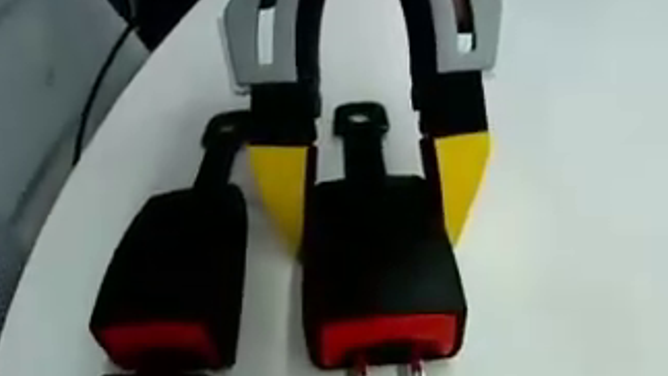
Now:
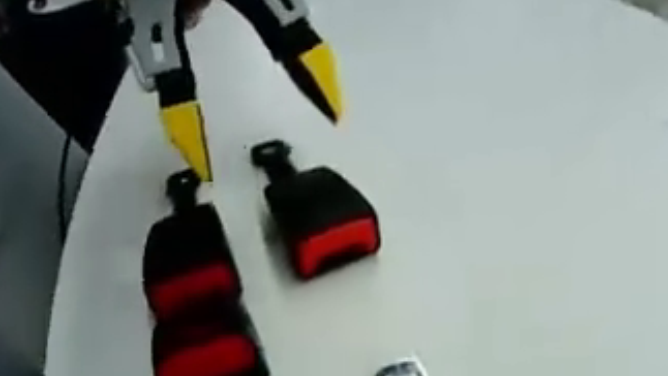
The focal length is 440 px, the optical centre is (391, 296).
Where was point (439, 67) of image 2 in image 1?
[608, 62]
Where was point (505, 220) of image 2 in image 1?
[648, 348]
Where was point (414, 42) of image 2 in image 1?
[581, 20]
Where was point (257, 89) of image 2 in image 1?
[370, 24]
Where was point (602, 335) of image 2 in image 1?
out of view
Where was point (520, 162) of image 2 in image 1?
out of view
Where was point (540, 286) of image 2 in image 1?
out of view
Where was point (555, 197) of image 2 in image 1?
out of view
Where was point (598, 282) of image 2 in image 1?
out of view
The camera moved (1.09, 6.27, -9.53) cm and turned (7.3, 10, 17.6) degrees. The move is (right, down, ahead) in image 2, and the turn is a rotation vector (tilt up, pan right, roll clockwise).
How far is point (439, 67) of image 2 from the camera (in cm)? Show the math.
Match in image 1: (608, 62)
Lens distortion: too large to triangulate
Depth by eye ≈ 44.3 cm
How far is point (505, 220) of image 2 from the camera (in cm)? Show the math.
Match in image 1: (648, 348)
Lens distortion: too large to triangulate
Depth by eye ≈ 27.1 cm
